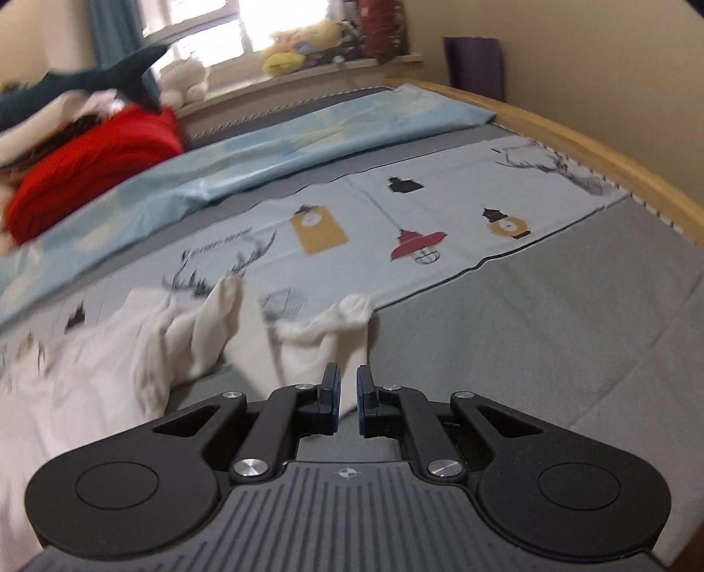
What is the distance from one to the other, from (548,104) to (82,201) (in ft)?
4.843

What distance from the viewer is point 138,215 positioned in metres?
0.585

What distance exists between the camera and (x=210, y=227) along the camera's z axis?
53.9 cm

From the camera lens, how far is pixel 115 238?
0.566 m

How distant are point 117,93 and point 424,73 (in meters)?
1.198

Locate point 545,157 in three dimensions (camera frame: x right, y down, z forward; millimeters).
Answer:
(389, -275, 528)

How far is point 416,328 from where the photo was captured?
312 mm

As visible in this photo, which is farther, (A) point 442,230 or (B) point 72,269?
(B) point 72,269

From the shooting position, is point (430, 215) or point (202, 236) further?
point (202, 236)

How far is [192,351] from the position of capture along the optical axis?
0.966 feet

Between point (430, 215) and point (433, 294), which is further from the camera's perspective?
point (430, 215)

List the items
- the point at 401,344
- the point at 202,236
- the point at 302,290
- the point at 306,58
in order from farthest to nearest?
the point at 306,58 → the point at 202,236 → the point at 302,290 → the point at 401,344

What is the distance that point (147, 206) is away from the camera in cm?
59.0

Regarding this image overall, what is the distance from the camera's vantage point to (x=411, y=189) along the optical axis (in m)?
0.505

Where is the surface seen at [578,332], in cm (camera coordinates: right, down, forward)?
(22.5, 3.5, 26.5)

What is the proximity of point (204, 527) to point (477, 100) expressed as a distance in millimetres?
1004

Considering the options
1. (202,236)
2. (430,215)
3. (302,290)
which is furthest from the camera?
(202,236)

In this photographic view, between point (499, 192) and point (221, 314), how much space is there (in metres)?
0.433

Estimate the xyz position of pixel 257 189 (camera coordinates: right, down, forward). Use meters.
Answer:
(-0.179, -0.209, 0.607)

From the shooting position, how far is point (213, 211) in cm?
57.8

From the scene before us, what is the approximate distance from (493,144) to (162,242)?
2.273ft

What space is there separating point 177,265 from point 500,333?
462 millimetres

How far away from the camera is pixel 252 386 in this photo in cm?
29.3
